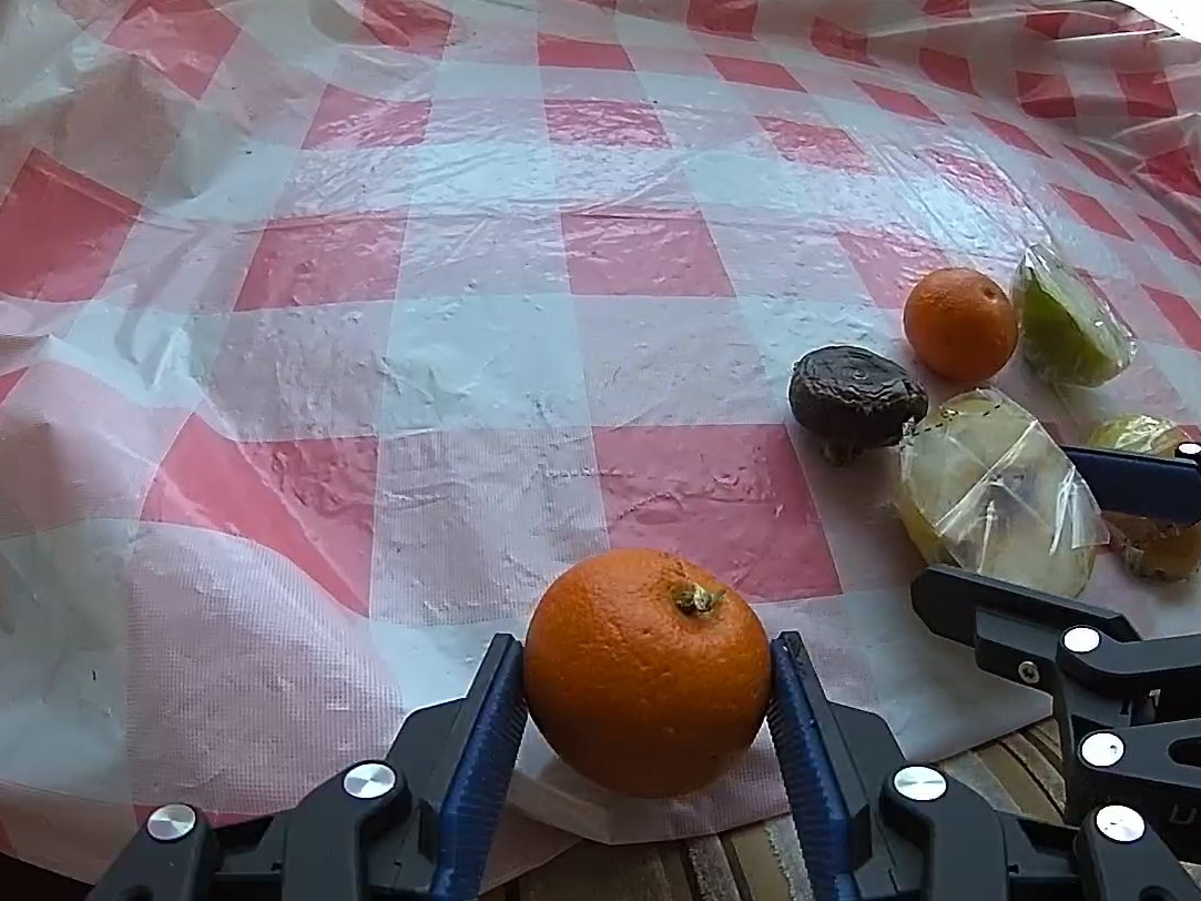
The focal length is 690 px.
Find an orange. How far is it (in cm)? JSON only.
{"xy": [642, 657], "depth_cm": 10.1}
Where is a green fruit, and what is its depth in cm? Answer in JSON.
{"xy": [1074, 336], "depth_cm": 20.7}
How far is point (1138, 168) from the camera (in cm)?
47.3
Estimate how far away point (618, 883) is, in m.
0.12
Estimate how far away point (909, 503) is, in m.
0.15
